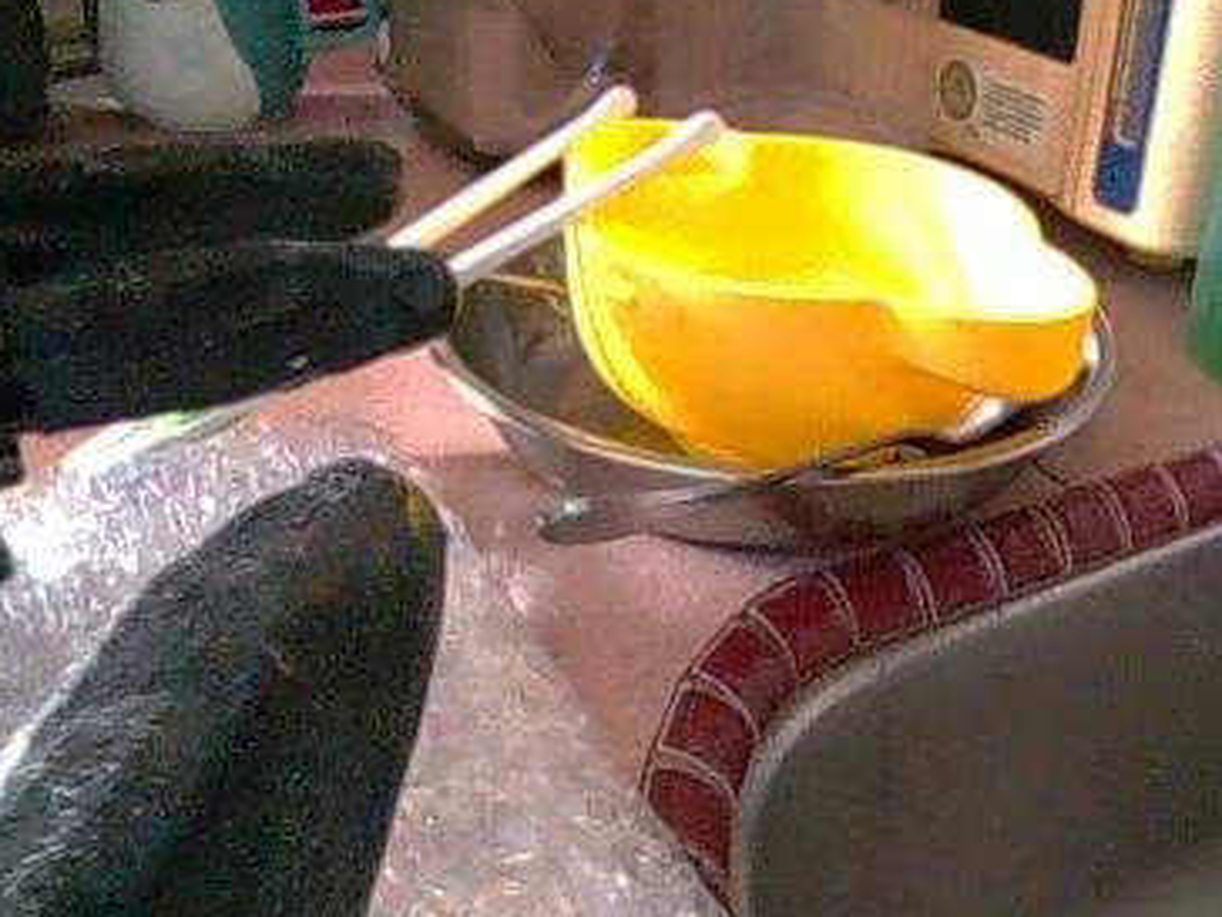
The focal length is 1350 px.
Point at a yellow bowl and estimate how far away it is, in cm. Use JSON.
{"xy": [790, 297], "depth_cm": 26.1}
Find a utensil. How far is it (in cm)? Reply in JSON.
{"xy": [582, 518], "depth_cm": 28.8}
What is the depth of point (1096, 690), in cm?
32.5
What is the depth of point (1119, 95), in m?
0.391
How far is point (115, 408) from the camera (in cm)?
21.1
